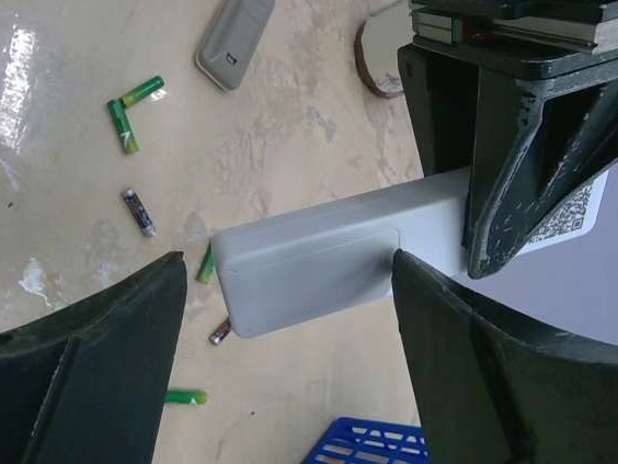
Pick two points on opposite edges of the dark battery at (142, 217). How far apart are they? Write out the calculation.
True size ≈ 4.4 cm
Opposite edges: (126, 189), (153, 236)
Size in pixels = √((153 − 126)² + (236 − 189)²) = 54 px
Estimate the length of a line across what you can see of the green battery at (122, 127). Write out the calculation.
True size ≈ 4.2 cm
Opposite edges: (113, 100), (132, 153)
Size in pixels = √((132 − 113)² + (153 − 100)²) = 56 px
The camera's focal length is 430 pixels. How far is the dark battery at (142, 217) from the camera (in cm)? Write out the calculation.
Distance = focal length × true size ÷ size in pixels = 430 × 4.4 ÷ 54 = 35.0 cm
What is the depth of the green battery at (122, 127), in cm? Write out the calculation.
Distance = focal length × true size ÷ size in pixels = 430 × 4.2 ÷ 56 = 32.2 cm
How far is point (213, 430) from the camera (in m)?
0.39
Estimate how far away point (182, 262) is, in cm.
14.2
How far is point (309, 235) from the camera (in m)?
0.14
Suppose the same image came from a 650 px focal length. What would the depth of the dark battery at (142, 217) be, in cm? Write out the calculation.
Distance = focal length × true size ÷ size in pixels = 650 × 4.4 ÷ 54 = 53.0 cm
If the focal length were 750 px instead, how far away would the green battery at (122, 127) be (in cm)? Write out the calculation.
Distance = focal length × true size ÷ size in pixels = 750 × 4.2 ÷ 56 = 56.2 cm
